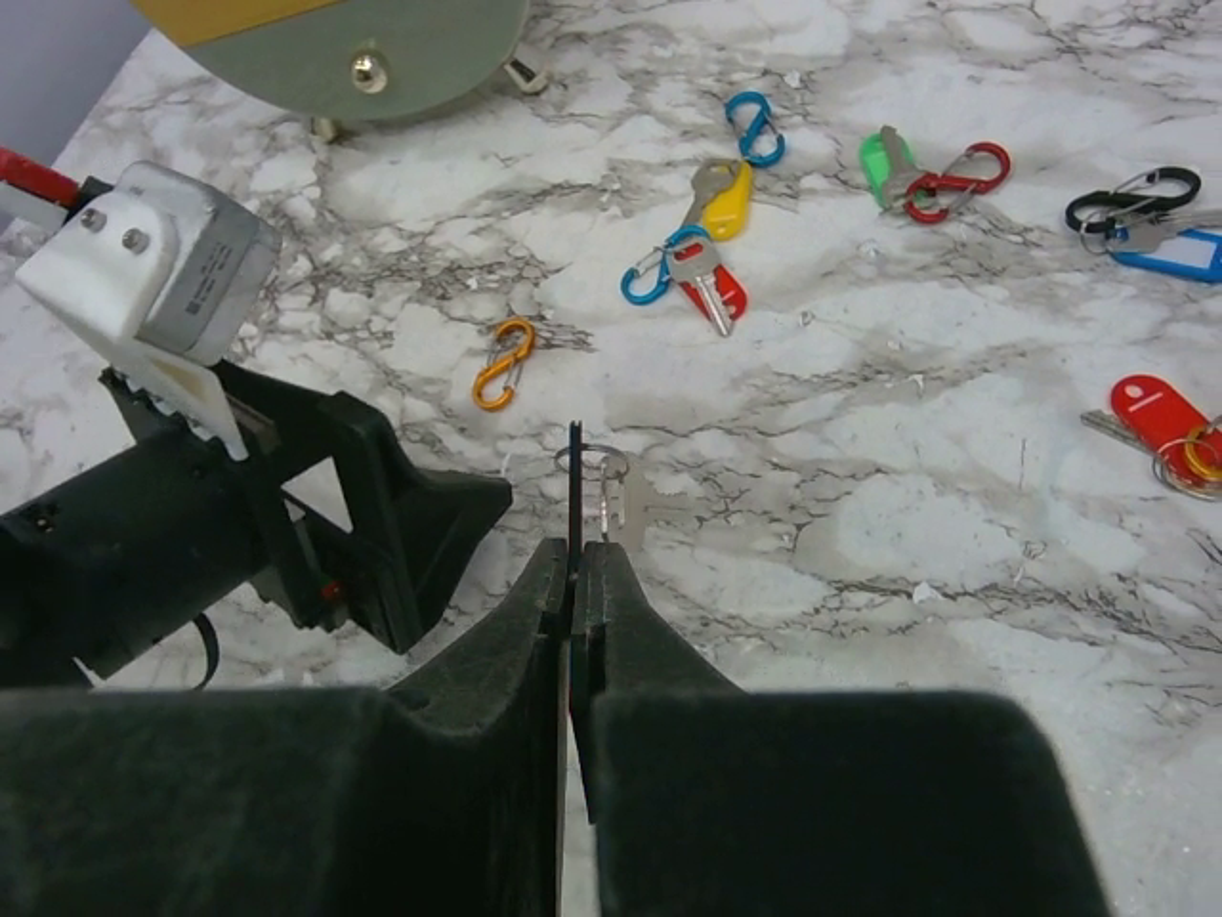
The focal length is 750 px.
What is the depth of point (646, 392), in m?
0.356
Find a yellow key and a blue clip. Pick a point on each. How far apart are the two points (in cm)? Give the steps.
Yellow key: at (728, 209), depth: about 37.7 cm
Blue clip: at (760, 123), depth: about 39.1 cm
Offset across the image: about 5.4 cm
Depth offset = 39.1 - 37.7 = 1.4 cm
Straight-line distance = sqrt(offset across the image^2 + depth offset^2) = sqrt(5.4^2 + 1.4^2) = 5.6 cm
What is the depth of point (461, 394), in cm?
39.1
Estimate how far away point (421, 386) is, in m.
0.401
